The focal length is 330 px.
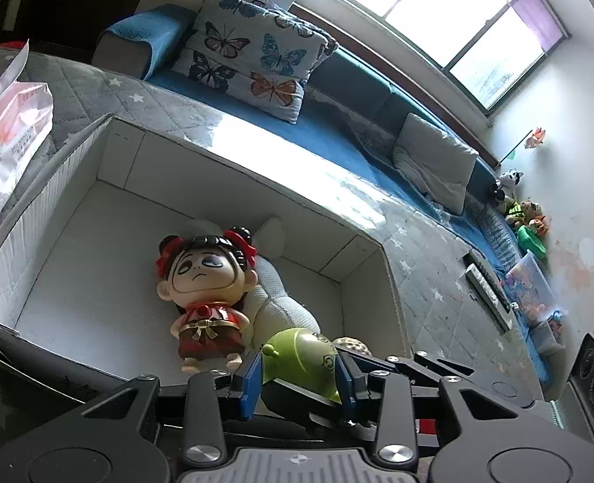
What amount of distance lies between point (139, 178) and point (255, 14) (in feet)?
4.305

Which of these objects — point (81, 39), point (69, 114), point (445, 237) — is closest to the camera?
point (69, 114)

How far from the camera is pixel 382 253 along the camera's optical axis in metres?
0.312

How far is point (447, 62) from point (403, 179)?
139.0 centimetres

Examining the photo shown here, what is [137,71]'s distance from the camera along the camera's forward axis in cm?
88.6

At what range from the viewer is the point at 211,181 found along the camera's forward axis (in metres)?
0.266

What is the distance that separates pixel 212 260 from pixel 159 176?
0.355 feet

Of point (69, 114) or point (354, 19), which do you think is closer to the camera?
point (69, 114)

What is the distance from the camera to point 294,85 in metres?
1.375

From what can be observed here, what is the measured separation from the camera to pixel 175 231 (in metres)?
0.269

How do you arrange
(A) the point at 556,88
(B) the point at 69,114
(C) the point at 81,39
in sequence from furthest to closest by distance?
(A) the point at 556,88 → (C) the point at 81,39 → (B) the point at 69,114

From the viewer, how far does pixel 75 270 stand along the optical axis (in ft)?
0.639

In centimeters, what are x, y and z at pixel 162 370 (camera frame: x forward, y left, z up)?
(18.8, 8.7, -8.0)

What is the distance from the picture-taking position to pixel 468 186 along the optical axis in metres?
2.007

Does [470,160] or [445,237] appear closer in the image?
[445,237]

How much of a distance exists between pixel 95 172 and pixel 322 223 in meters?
0.207

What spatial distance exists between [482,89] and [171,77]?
2.535 metres

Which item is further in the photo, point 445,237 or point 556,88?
point 556,88

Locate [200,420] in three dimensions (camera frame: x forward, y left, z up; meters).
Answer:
(0.070, 0.024, -0.043)

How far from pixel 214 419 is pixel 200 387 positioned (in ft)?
0.061

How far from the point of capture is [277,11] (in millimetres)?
1282

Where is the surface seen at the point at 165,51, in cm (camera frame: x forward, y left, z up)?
(103.3, 48.9, 73.1)

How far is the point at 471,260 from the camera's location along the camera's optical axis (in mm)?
628
